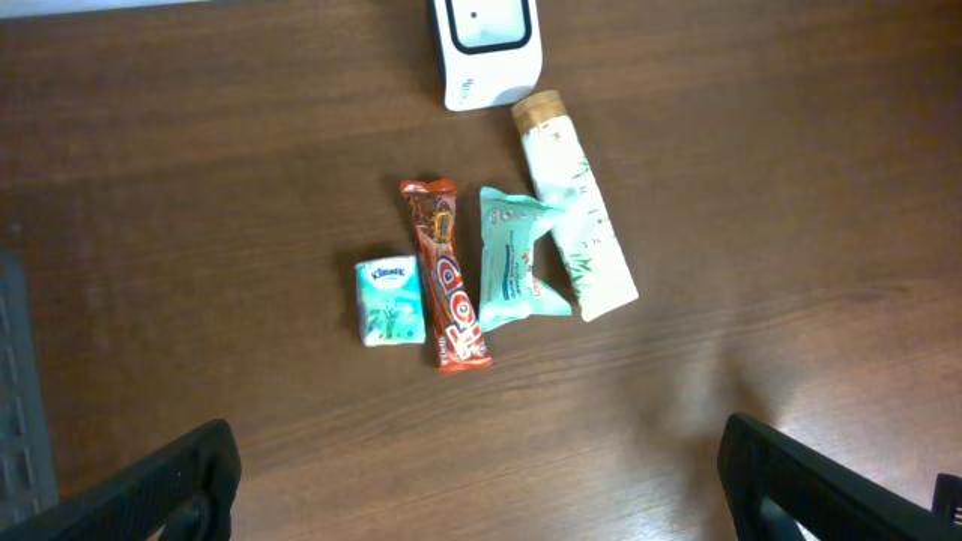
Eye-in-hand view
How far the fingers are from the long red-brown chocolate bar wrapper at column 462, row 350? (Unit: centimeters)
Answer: 33.8
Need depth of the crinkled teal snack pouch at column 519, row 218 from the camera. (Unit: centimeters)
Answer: 42.2
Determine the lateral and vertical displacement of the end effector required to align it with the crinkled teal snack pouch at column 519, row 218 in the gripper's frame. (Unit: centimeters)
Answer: right by 3.1, down by 7.3
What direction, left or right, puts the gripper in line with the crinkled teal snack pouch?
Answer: right
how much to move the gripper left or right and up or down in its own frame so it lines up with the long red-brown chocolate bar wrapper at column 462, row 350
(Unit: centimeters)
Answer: left by 1.8, down by 18.0
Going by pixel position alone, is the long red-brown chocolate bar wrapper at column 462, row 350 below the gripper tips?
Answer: no
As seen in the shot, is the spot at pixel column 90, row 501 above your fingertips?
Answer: no
